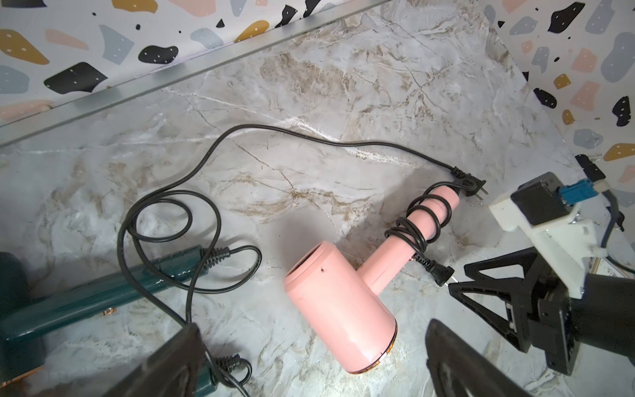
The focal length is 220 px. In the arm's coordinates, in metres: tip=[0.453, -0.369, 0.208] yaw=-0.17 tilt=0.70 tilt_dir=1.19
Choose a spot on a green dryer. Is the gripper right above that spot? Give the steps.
Green dryer: pixel (103, 296)
Going straight down, the gripper lands at: (291, 290)
Error right in the picture ≈ -0.178 m
Error up in the picture ≈ -0.003 m
Picture right, in the arm's axes = (cos(yaw), sin(yaw)) = (cos(-0.17), sin(-0.17)) = (0.986, -0.169)
Picture up, in the arm's axes = (-sin(yaw), cos(yaw)) = (0.169, 0.986)
Move = error right × picture right + error up × picture up = -0.178 × (0.986, -0.169) + (-0.003) × (0.169, 0.986) = (-0.176, 0.027) m
Goal = tip + move = (0.453, -0.369) + (-0.176, 0.027) = (0.277, -0.342) m
Length of the move = √((-0.176)² + 0.027²) = 0.178 m
Lined up (within 0.02 m)? 0.178 ≥ 0.02, so no
